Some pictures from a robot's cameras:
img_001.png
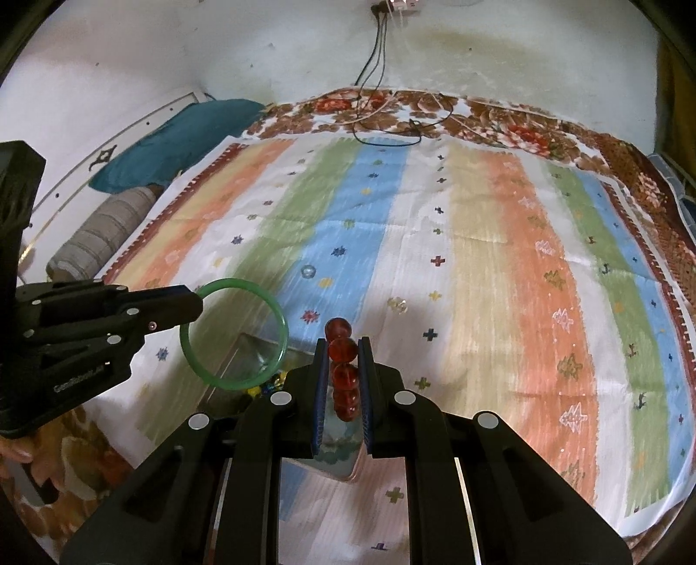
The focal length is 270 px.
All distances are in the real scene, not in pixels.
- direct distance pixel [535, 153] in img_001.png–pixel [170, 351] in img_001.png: 94.7 cm.
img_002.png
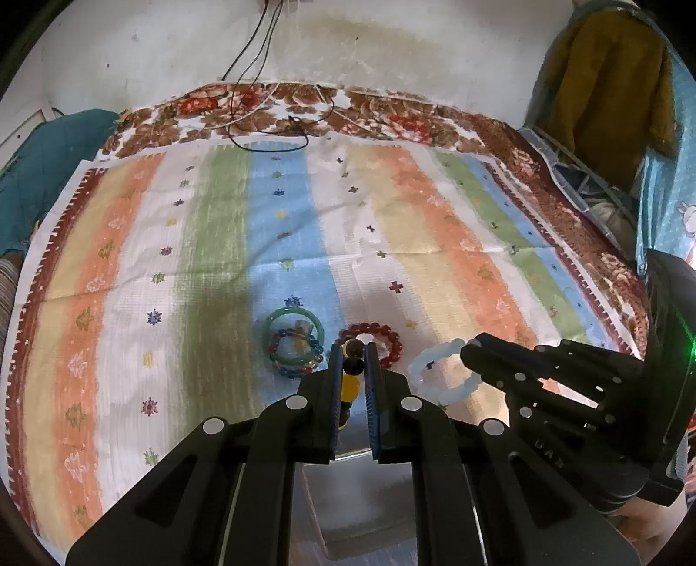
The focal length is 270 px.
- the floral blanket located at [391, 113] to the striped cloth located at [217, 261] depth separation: 40.0 cm.
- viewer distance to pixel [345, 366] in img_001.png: 12.1 cm.
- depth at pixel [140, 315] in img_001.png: 10.2 cm.
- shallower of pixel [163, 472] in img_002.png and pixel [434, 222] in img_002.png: Pixel [163, 472] in img_002.png.
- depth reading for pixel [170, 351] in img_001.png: 29.7 cm.
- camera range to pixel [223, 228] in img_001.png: 46.6 cm.
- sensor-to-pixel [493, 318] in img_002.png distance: 38.3 cm.
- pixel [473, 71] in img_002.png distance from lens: 74.2 cm.
